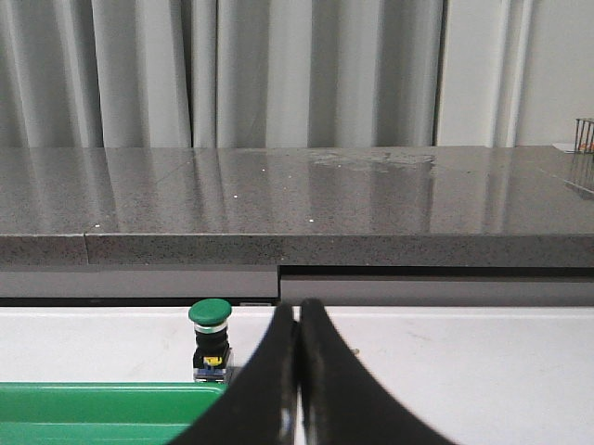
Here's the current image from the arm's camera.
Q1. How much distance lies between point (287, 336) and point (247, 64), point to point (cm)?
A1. Best guess: 103.2 cm.

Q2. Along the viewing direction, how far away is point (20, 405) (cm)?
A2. I'd estimate 38.2 cm.

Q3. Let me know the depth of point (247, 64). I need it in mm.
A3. Somewhere near 1052 mm.

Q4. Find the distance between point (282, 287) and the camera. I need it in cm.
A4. The depth is 56.3 cm.

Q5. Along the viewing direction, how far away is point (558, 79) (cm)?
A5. 99.1 cm from the camera.

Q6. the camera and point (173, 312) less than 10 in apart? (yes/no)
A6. no

